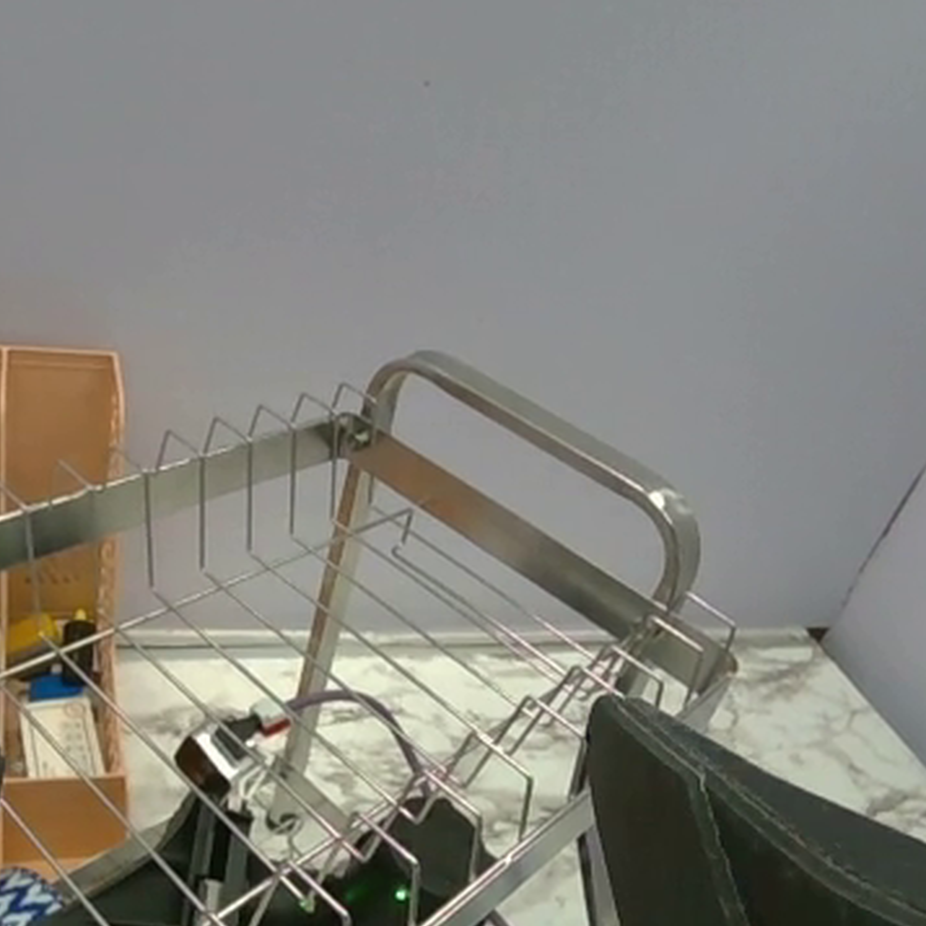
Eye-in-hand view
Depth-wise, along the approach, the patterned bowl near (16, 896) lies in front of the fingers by 13.5 cm.
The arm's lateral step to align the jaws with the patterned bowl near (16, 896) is 15.9 cm left.
